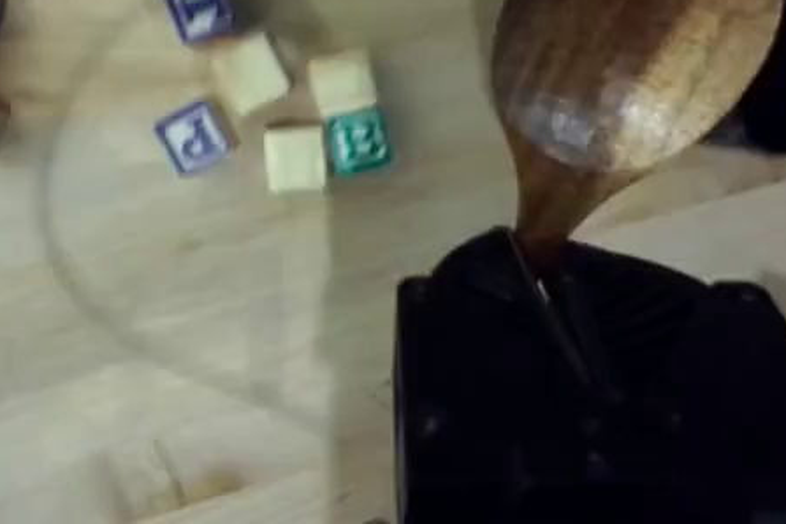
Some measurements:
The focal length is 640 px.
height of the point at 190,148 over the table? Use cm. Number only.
3.0
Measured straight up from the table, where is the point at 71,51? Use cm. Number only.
0.0
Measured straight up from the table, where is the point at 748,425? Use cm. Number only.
27.8
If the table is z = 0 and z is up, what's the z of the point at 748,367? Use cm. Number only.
26.6
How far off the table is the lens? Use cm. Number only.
36.0
